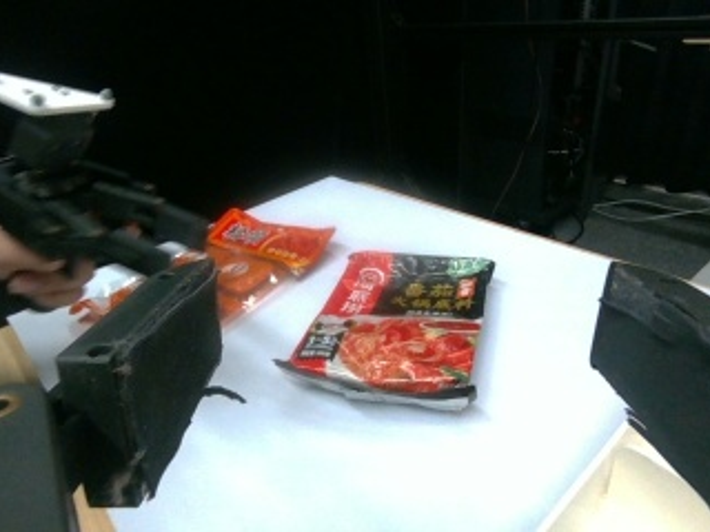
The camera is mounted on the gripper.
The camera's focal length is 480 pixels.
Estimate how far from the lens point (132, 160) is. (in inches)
around 46.5 in
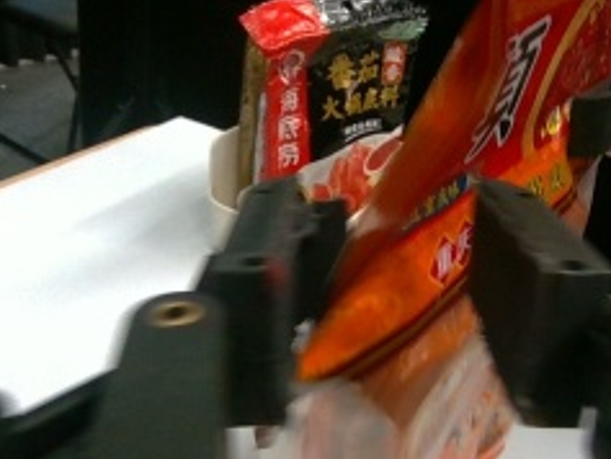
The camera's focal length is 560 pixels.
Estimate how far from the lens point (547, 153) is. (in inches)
around 6.5 in
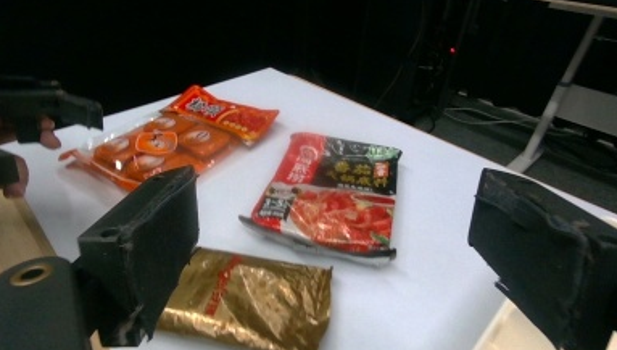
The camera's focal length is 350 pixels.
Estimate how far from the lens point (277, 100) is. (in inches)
around 24.9 in
